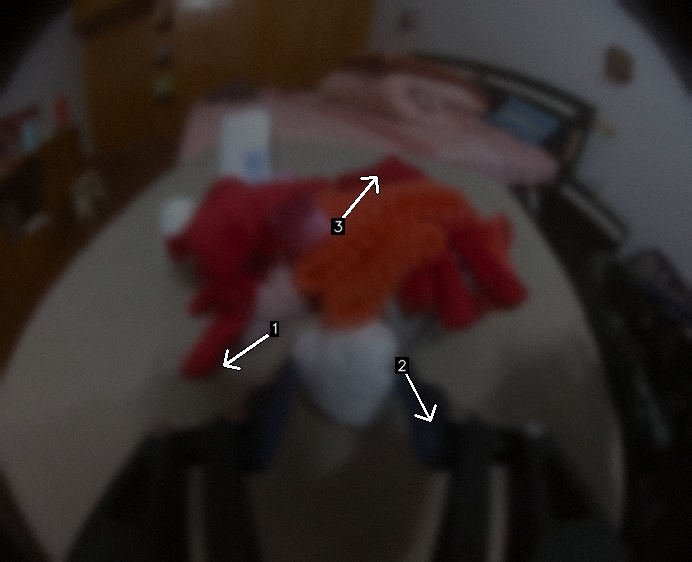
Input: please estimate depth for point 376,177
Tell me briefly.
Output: 18.8 cm or so.
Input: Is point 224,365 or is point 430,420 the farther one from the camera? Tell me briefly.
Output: Point 224,365, by depth.
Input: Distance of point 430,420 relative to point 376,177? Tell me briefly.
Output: About 17.2 cm, straight-line.
